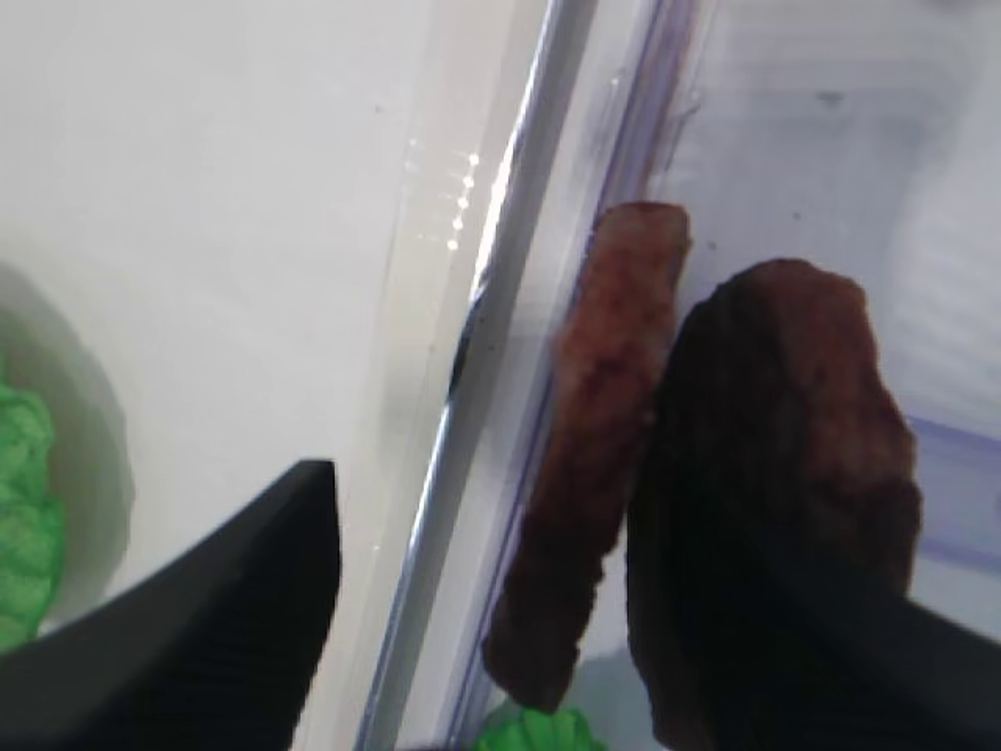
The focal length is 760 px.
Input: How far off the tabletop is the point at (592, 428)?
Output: 3.6 inches
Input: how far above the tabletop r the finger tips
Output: 2.9 inches
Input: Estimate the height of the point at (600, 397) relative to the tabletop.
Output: 3.6 inches
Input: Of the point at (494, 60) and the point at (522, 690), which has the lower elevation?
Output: the point at (494, 60)
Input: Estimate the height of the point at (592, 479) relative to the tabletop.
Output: 3.7 inches
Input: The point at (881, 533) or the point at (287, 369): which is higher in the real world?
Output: the point at (881, 533)
